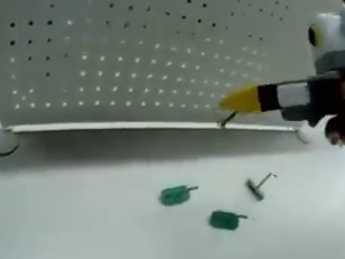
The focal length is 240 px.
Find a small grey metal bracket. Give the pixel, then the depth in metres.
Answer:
(259,185), 0.376 metres

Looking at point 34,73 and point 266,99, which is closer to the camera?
point 266,99

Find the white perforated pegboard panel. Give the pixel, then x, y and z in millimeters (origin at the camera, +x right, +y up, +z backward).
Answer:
[141,11], at (-41, 161, -294)

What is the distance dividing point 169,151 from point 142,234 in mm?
163

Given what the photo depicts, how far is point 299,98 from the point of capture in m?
0.198

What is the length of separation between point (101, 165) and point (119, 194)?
57mm

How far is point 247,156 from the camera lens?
1.474 feet

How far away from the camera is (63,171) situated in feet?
1.004

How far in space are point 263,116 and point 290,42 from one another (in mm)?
190

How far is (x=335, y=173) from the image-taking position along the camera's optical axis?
20.16 inches

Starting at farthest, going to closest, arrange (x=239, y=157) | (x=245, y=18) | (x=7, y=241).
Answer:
(x=239, y=157), (x=245, y=18), (x=7, y=241)

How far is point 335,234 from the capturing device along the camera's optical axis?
343 mm

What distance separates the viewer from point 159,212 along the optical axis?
298 millimetres

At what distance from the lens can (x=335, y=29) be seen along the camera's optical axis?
176mm

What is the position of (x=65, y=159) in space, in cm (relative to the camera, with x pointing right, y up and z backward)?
(-15.6, -4.1, -32.3)

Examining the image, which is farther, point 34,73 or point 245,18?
point 245,18

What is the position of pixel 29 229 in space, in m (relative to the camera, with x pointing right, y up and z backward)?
(-0.167, -0.111, -0.224)

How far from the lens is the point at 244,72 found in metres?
0.422

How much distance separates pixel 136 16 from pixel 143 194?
9.59 inches
